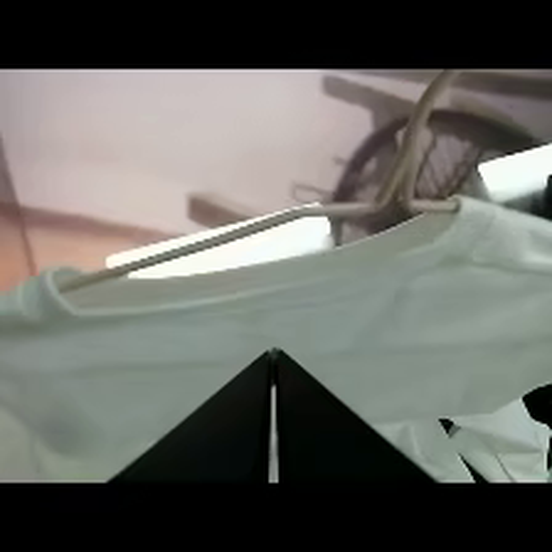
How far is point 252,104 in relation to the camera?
0.490 metres

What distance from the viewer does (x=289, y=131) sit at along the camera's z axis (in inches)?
19.78

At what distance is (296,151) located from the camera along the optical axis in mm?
509

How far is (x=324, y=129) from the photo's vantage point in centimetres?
50.7

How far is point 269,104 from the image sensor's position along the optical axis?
1.615ft

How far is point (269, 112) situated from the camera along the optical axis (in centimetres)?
49.4
